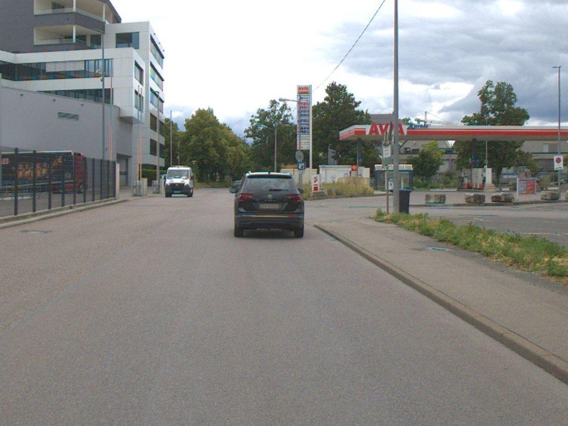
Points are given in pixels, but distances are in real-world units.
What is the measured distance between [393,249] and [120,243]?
6215mm

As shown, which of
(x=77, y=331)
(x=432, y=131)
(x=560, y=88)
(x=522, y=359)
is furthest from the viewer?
(x=432, y=131)

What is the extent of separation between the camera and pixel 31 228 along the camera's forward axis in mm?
23997

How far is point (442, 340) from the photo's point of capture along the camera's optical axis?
8.24 m

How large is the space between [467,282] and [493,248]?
428 centimetres

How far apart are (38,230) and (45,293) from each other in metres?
13.4

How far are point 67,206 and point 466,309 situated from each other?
27573 mm

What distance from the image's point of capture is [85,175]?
3876 cm

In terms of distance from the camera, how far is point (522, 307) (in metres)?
9.65

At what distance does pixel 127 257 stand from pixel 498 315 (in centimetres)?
858

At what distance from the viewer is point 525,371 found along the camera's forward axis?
693 centimetres

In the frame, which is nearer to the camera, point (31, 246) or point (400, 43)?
point (31, 246)

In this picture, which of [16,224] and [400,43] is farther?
[400,43]

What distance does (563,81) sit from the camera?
55.3 m

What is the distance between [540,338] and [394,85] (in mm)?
19911

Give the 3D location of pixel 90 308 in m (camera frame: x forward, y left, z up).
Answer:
(9.69, 2.26, -1.06)

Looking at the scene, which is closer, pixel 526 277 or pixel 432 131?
pixel 526 277

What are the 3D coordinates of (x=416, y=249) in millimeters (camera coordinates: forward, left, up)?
(17163, -2691, -702)

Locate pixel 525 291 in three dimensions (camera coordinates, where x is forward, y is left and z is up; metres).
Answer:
(11.08, -3.17, -0.97)

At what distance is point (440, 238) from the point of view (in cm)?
1907

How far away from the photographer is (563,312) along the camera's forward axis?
9.28 meters

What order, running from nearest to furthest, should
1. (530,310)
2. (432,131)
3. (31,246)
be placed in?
1. (530,310)
2. (31,246)
3. (432,131)

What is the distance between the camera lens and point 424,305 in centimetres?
1043
